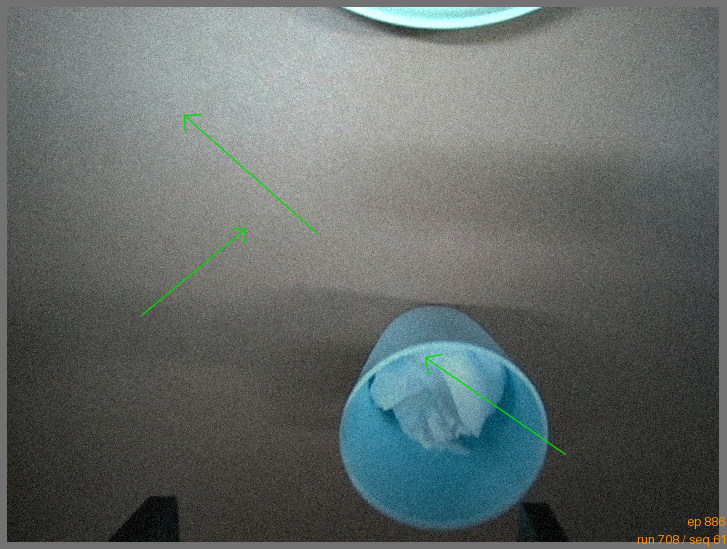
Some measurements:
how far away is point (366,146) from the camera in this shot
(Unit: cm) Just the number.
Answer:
25.8
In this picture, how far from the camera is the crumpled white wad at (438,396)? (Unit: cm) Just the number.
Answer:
24.0
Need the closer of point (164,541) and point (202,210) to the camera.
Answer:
point (164,541)
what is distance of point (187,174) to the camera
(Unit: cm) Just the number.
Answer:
26.6
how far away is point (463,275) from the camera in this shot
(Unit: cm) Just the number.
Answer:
26.8
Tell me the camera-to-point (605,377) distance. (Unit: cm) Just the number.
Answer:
27.3
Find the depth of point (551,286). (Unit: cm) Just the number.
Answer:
26.6
